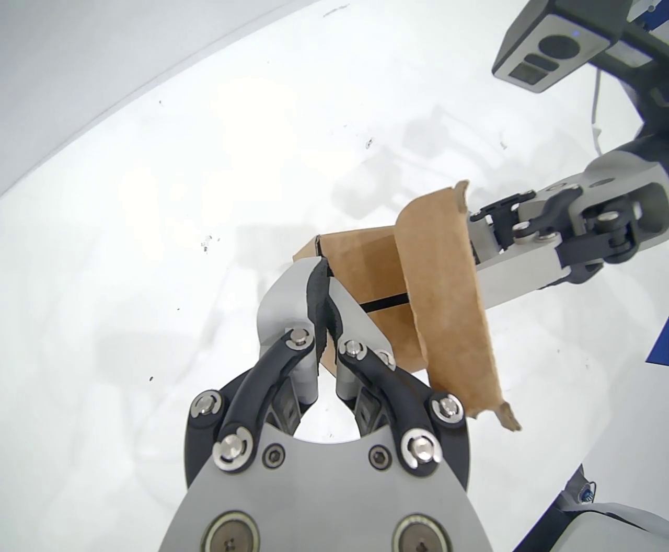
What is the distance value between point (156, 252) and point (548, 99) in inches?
18.66

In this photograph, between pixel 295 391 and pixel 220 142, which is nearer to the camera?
pixel 295 391

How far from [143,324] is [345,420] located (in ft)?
0.604

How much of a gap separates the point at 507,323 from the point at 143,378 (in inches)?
13.40

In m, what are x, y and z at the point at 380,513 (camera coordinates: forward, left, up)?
(0.051, -0.012, -0.049)

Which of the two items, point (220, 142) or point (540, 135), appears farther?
point (540, 135)

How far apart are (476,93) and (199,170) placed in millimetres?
305

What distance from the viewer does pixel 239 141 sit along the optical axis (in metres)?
0.213

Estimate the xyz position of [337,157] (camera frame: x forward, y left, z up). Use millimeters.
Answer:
(230, -11, 117)

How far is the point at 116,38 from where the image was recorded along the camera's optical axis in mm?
196

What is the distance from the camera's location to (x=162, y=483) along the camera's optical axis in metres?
0.183

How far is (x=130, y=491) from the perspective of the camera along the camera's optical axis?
0.584 ft

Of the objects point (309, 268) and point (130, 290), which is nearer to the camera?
point (309, 268)

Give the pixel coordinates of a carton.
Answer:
[374, 294]

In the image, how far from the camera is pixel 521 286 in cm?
11.5

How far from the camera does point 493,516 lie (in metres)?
0.241

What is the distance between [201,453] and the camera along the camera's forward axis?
0.062m

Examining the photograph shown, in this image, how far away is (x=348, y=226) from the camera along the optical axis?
0.228 meters
